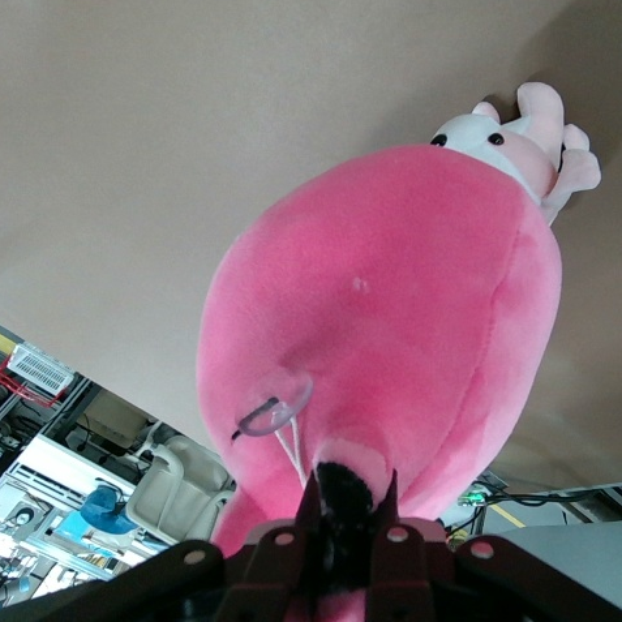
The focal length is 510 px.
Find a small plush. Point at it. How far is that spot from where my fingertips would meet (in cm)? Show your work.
Where the fingertips would meet: pixel (353, 494), depth ≈ 16.4 cm
Small plush: pixel (381, 309), depth ≈ 16.2 cm
Ahead = object depth − fingertip depth = 16.2 − 16.4 = -0.2 cm
Right of the fingertips ≈ 0.9 cm
Down from the fingertips ≈ -6.0 cm
Straight-line distance = √(ahead² + right² + down²) = √((-0.2)² + 0.9² + (-6.0)²) = 6.1 cm
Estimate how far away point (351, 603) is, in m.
0.11
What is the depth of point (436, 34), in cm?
44.3
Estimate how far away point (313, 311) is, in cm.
16.2
